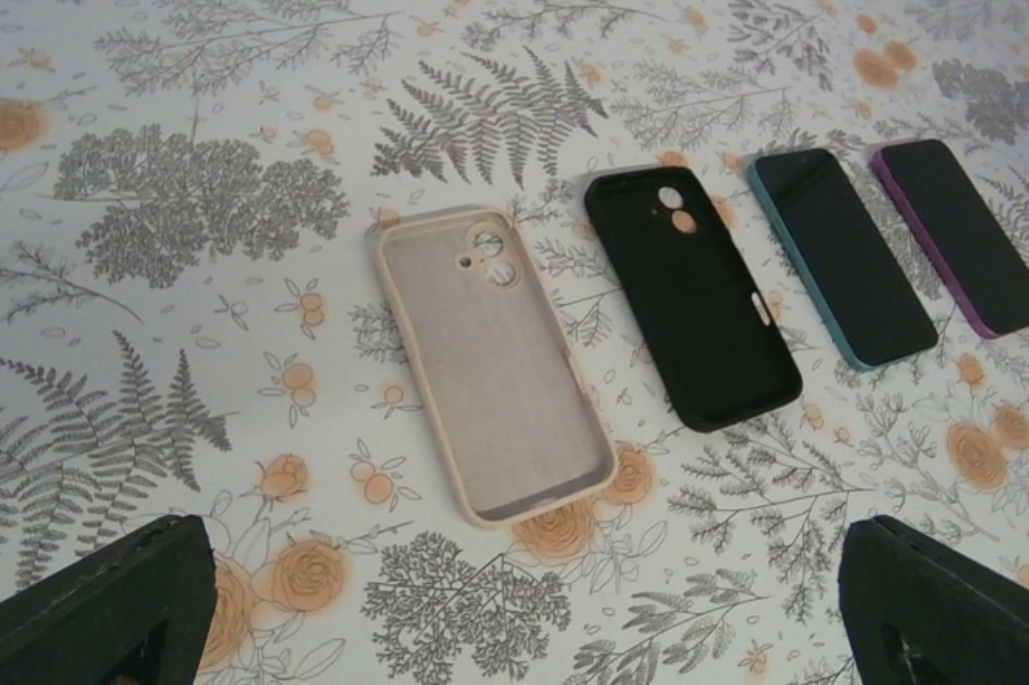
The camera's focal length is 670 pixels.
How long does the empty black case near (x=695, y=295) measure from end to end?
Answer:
6.0 inches
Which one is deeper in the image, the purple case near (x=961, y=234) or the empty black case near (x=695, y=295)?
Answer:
the purple case
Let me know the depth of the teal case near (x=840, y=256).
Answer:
16.0 inches
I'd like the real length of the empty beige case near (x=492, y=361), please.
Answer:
6.1 inches
